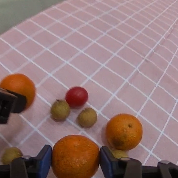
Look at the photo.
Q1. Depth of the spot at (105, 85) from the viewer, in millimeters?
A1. 284 mm

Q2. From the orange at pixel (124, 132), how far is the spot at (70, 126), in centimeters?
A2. 7.3 cm

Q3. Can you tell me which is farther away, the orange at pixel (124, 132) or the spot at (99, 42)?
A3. the spot at (99, 42)

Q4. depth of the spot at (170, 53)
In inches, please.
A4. 14.5 in

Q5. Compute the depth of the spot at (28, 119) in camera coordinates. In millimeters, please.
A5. 230 mm

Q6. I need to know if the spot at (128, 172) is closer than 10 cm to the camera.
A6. yes

